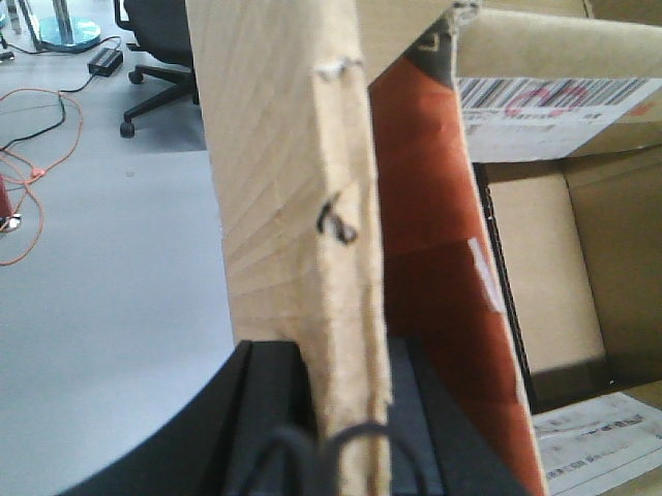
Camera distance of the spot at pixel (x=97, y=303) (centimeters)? 107.9 cm.
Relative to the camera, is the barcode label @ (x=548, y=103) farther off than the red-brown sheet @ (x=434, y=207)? Yes.
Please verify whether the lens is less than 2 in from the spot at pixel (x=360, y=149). No.
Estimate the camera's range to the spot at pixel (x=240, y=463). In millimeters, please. 73 mm.
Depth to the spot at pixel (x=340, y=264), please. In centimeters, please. 8.9 cm.
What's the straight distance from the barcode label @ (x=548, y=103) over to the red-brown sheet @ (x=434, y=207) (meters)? 0.122 m.
